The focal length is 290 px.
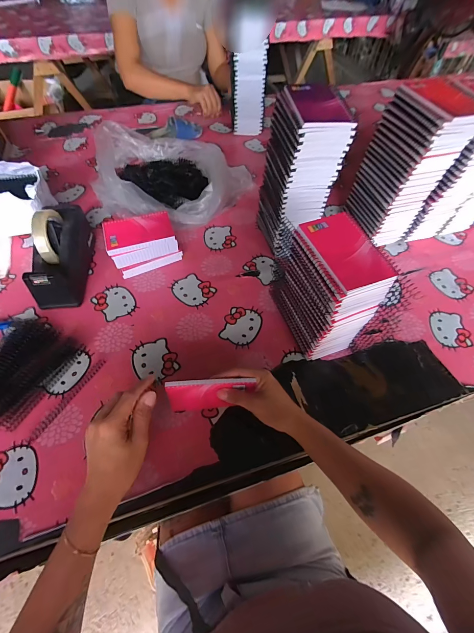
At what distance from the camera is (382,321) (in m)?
0.439

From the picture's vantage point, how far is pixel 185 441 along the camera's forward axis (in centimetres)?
45.0

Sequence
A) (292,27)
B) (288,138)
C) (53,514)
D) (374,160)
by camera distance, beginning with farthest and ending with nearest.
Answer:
(292,27), (374,160), (288,138), (53,514)

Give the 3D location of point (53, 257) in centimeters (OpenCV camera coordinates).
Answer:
(-34.5, -11.1, 54.5)

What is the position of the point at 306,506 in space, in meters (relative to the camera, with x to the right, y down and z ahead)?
(0.121, 0.331, 0.504)

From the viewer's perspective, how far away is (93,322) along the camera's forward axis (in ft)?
1.815

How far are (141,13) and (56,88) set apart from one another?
1524 mm

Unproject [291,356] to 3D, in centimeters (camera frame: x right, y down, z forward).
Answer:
(10.0, 7.2, 52.7)

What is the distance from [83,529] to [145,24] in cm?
147.2

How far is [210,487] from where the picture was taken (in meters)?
0.436

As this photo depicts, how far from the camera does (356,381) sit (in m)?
0.507

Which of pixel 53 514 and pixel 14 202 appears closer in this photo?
pixel 53 514

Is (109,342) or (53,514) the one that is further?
(109,342)

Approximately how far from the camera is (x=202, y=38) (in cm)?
110.3

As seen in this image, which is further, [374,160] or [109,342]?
[374,160]

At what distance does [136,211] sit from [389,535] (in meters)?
0.727

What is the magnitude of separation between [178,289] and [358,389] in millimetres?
393

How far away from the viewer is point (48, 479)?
41.4cm

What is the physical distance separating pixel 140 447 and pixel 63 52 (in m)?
2.236

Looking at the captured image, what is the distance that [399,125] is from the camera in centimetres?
52.3

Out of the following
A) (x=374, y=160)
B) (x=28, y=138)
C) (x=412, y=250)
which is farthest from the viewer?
(x=28, y=138)

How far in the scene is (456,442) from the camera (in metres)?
1.341

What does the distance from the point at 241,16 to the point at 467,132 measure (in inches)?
26.27
